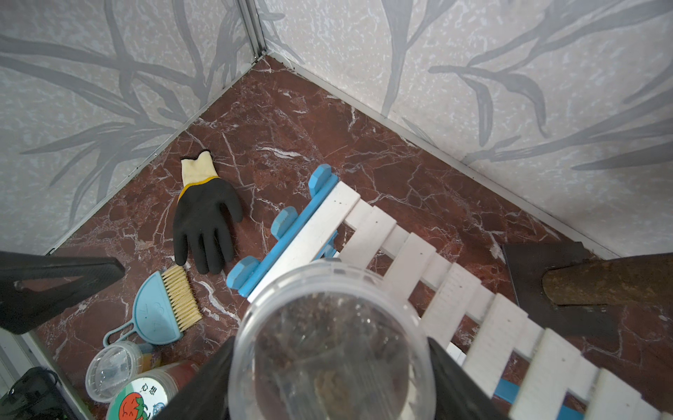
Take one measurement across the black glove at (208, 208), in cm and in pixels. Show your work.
True size ≈ 20.3 cm
Edges: (201, 273), (214, 167)
Apparent size = √((214 - 201)² + (273 - 167)²) = 107 px
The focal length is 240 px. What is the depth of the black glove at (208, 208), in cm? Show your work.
Distance from the camera = focal length · true size / apparent size = 240 · 20.3 / 107 = 45.5 cm
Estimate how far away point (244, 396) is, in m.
0.072
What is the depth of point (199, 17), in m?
0.503
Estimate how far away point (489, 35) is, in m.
0.330
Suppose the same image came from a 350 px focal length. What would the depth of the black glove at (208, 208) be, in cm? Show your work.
Distance from the camera = focal length · true size / apparent size = 350 · 20.3 / 107 = 66.4 cm
